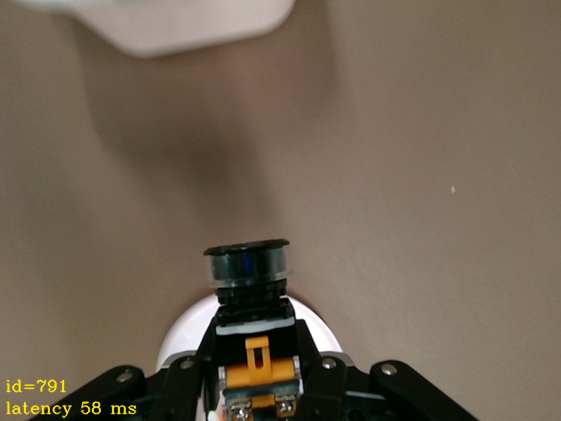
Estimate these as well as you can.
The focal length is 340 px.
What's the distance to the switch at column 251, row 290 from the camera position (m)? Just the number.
0.126
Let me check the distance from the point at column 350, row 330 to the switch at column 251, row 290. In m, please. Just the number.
0.250
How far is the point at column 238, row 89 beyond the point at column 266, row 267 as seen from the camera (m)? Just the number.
0.216
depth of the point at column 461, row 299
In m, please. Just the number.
0.343
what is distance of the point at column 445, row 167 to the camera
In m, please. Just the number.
0.342
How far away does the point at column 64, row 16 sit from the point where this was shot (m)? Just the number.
0.345
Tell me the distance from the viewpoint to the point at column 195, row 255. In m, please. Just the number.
0.346
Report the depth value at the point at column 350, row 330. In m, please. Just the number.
0.345
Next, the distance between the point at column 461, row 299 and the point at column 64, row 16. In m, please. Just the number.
0.499
